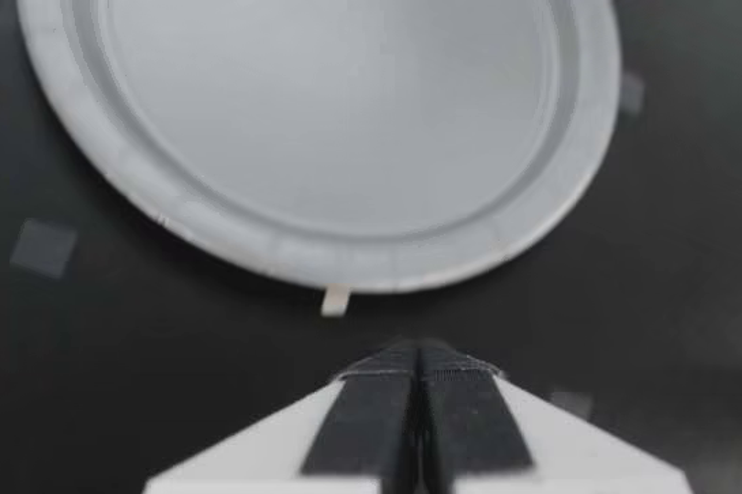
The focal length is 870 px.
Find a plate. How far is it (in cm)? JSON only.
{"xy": [334, 121], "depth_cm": 36.9}
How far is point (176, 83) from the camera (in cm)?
35.4
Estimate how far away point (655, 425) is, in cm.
37.4
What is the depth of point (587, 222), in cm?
39.6
